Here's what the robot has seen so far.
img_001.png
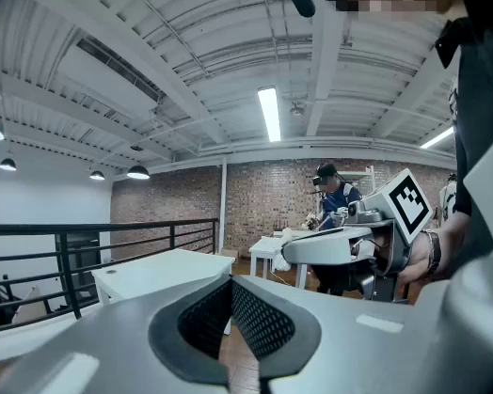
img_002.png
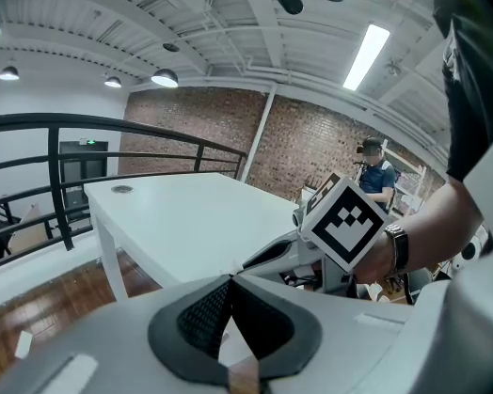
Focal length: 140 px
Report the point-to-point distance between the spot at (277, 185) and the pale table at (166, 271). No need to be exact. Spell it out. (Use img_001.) two hundred ninety-six centimetres
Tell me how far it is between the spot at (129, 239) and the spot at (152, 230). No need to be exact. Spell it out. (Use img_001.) one hundred fifty-three centimetres
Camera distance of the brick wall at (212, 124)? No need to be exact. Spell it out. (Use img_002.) three hundred twenty-six centimetres
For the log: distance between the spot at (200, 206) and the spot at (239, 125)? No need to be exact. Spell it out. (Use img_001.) two hundred twenty-six centimetres
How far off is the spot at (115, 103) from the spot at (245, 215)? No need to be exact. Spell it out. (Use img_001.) three hundred thirty-two centimetres
